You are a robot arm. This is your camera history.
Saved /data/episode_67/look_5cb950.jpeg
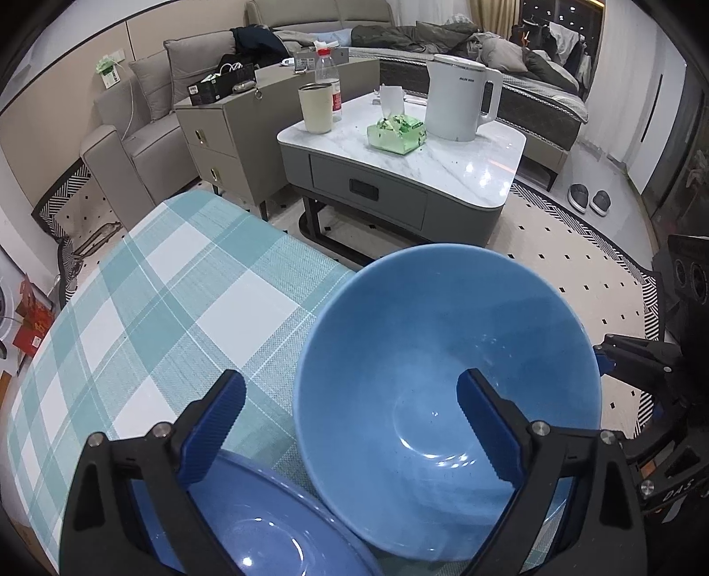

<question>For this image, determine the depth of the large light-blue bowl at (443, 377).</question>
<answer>roughly 7.1 inches</answer>
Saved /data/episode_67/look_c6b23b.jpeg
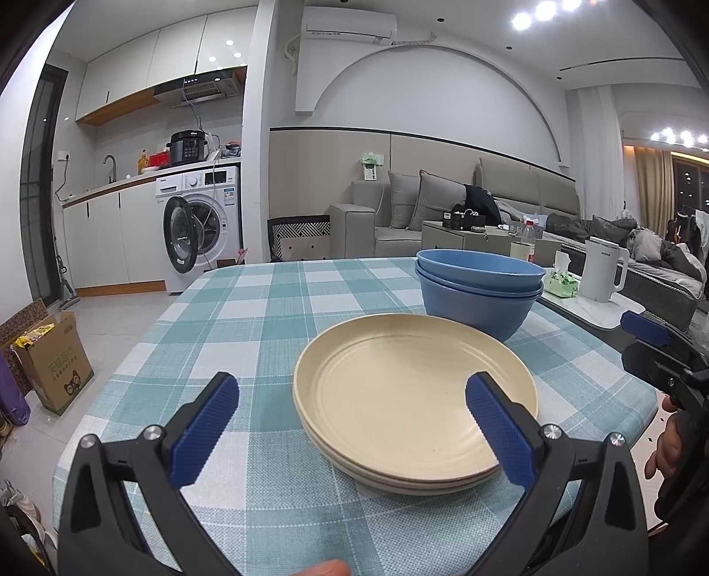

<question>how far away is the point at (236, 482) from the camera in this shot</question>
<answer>roughly 5.6 inches</answer>
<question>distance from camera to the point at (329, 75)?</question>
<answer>roughly 69.2 inches</answer>
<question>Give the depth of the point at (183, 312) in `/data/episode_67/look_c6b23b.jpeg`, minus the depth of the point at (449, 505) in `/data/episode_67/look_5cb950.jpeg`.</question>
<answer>10.8 inches</answer>
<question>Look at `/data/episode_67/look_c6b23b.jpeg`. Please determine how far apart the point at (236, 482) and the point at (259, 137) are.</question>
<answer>roughly 71.8 inches</answer>
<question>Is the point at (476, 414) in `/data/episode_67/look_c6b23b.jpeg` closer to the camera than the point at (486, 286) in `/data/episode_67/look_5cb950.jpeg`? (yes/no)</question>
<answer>yes</answer>
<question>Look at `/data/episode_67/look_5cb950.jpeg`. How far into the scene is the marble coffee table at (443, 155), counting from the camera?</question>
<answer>roughly 21.2 inches</answer>
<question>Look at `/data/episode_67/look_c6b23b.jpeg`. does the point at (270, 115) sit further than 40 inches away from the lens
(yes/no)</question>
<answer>yes</answer>
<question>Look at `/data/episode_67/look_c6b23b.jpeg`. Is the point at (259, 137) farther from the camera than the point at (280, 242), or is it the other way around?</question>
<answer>the point at (280, 242)</answer>
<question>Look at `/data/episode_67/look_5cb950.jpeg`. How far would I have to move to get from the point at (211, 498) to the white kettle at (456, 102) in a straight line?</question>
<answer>roughly 31.1 inches</answer>
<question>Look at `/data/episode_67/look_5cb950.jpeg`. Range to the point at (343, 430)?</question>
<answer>roughly 5.0 inches</answer>
